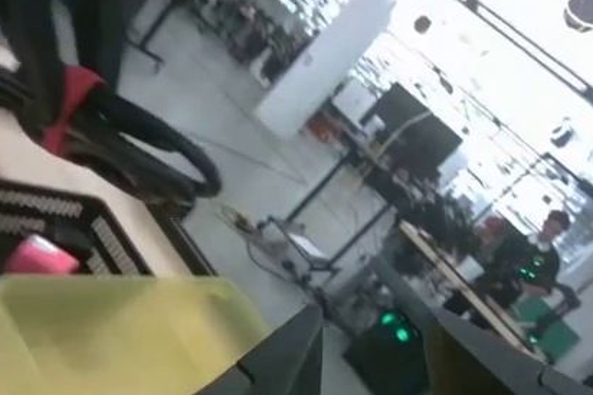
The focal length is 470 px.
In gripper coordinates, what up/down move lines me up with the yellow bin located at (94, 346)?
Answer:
Down: 16.1 centimeters.
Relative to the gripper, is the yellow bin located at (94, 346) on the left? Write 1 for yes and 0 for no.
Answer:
1
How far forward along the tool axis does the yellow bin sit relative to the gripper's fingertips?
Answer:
23.6 centimeters.
